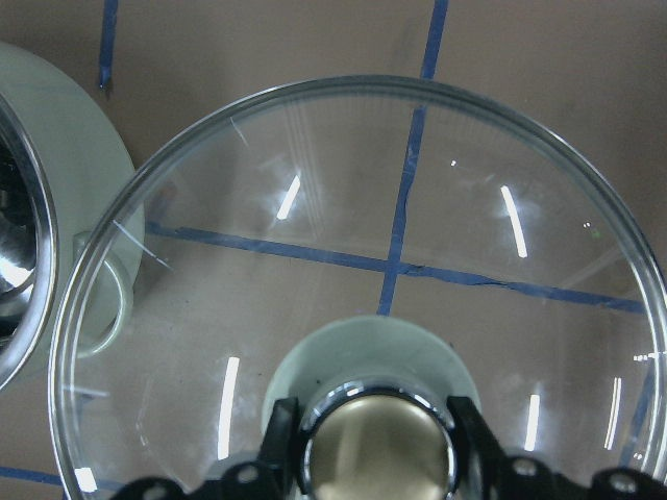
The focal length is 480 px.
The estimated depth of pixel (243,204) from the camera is 35.8 cm.
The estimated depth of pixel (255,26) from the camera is 36.1 cm.
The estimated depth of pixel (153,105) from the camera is 37.1 cm.
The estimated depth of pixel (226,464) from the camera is 11.6 cm.
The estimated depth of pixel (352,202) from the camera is 38.1 cm.
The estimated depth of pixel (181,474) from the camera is 35.3 cm.
